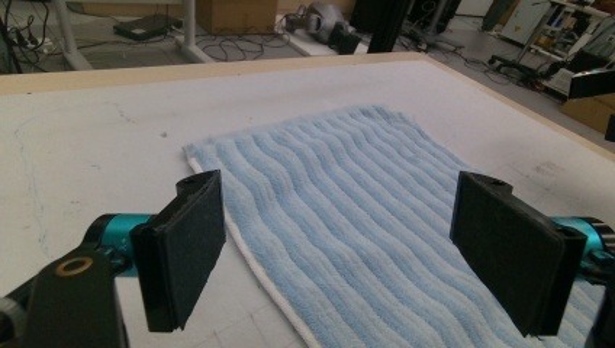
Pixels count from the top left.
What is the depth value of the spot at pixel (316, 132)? approximately 32.1 centimetres
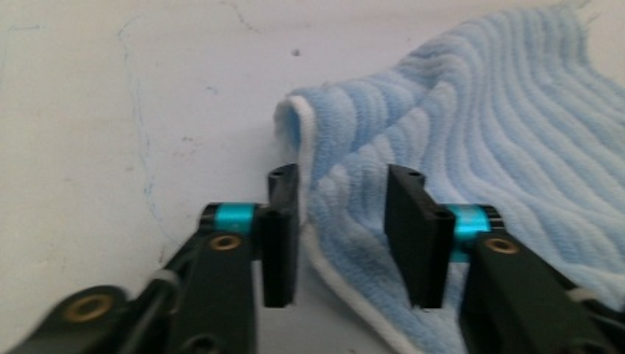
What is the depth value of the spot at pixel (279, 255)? approximately 7.5 centimetres
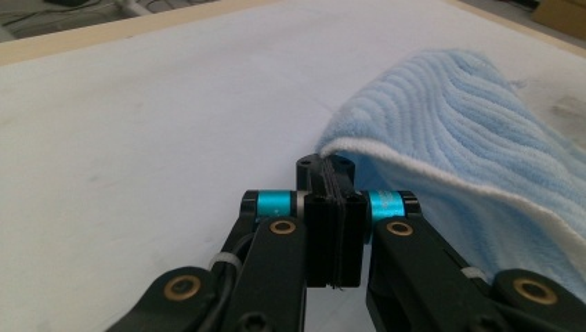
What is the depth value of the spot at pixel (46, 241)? approximately 13.2 centimetres
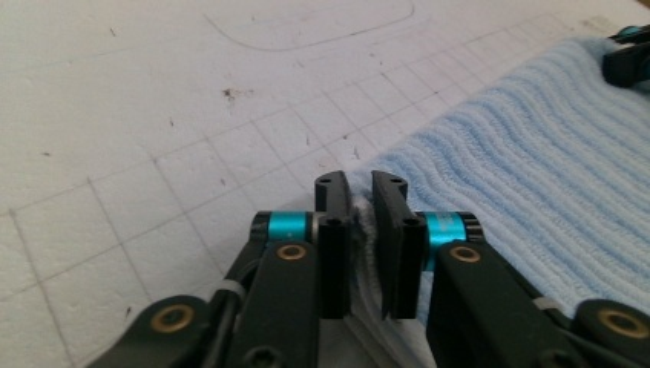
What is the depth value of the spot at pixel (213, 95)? approximately 13.7 centimetres
